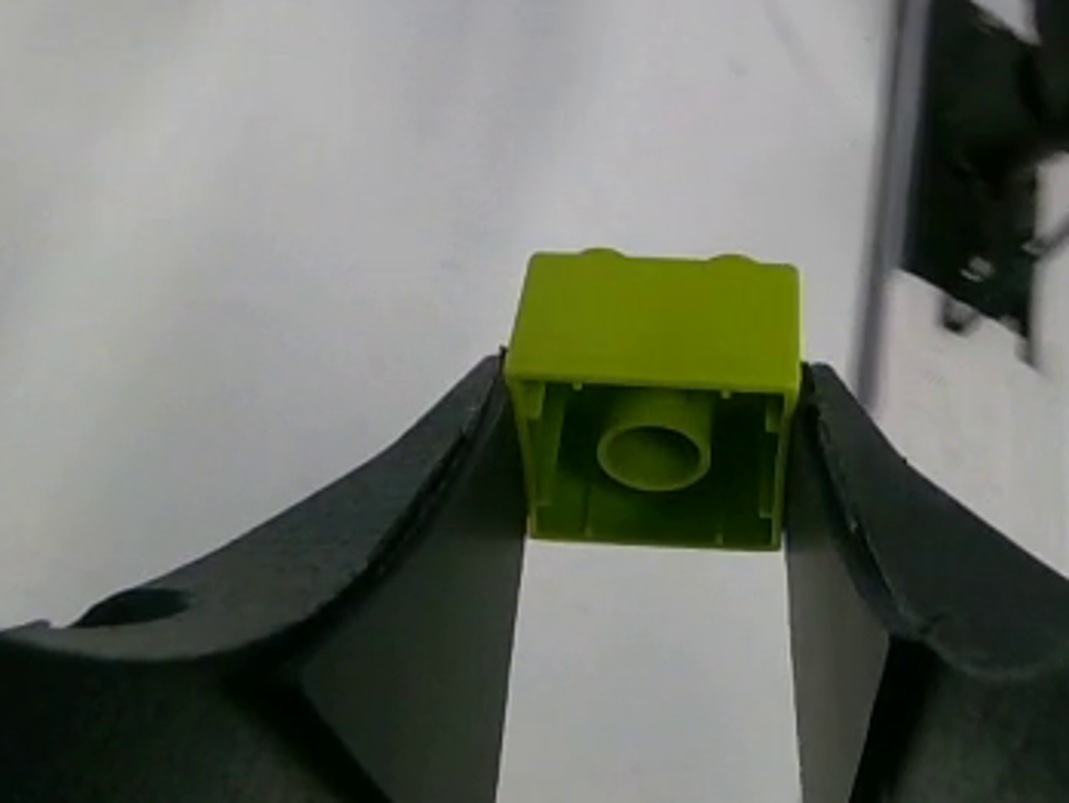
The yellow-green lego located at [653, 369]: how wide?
1.2 inches
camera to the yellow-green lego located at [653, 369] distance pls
5.1 inches
